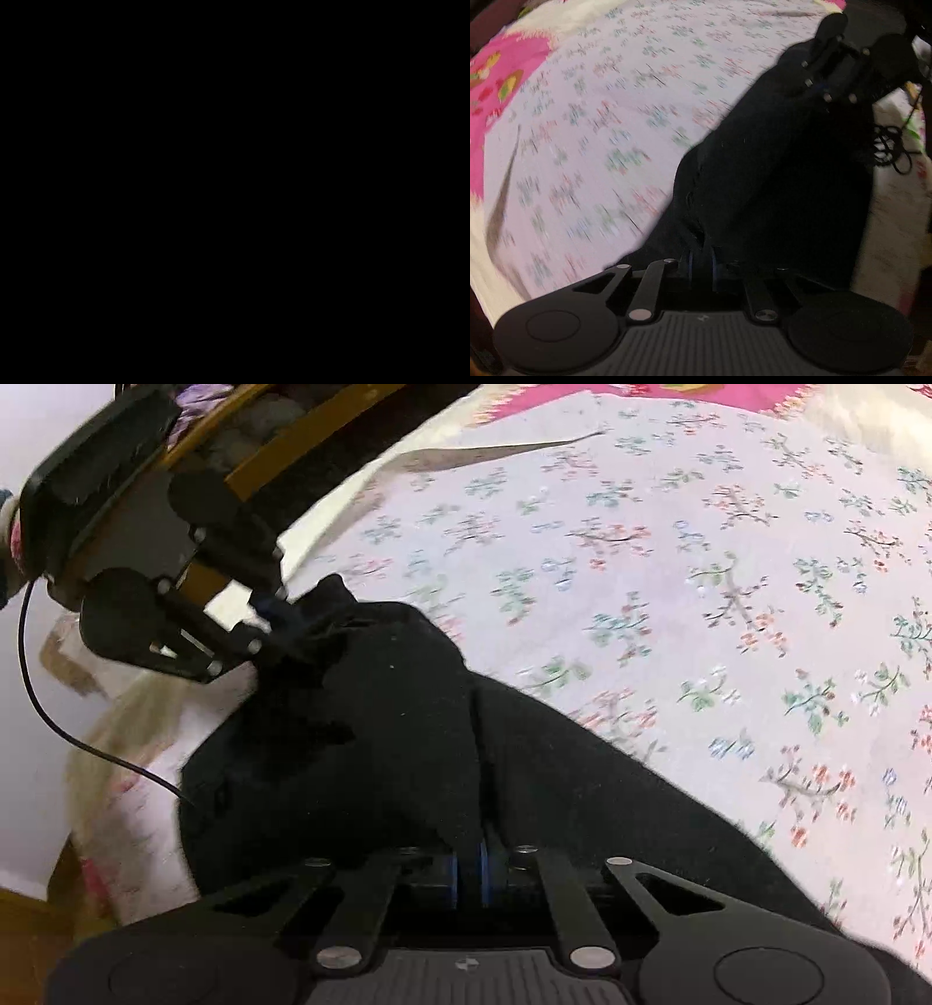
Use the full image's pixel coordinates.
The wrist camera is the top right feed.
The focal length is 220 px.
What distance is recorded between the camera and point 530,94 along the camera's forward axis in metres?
0.260

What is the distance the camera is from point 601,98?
10.31 inches

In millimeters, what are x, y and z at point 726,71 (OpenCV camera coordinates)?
(40, -197, 290)

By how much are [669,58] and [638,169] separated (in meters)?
0.200

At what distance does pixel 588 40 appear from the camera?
0.965ft

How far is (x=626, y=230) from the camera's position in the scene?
215 mm

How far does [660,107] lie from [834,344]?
0.289 m

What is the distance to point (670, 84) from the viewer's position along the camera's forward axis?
0.904 feet

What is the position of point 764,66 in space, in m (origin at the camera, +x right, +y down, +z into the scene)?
(0.106, -0.223, 0.302)

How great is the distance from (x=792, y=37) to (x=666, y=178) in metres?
0.431

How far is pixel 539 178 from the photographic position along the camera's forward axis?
0.225m

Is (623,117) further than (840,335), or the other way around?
(623,117)

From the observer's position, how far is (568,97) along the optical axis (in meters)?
0.261

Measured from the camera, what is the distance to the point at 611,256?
206 mm

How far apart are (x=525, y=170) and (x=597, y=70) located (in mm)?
190

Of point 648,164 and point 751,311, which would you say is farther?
point 648,164

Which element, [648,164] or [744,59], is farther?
[744,59]
